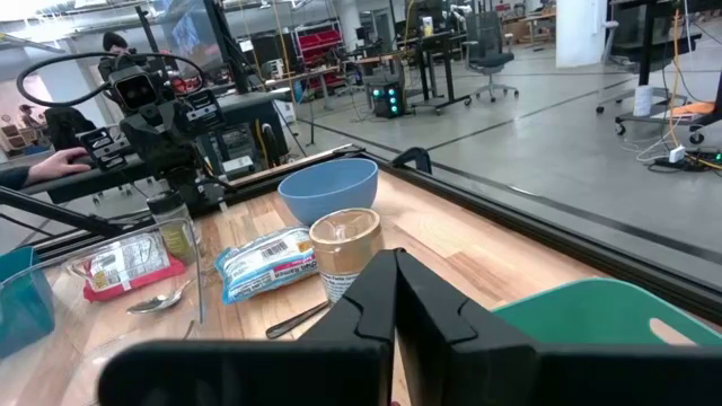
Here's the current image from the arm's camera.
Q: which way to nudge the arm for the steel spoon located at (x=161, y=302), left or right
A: Should be left.
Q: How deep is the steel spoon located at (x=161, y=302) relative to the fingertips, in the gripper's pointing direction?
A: Looks like 26.7 centimeters.
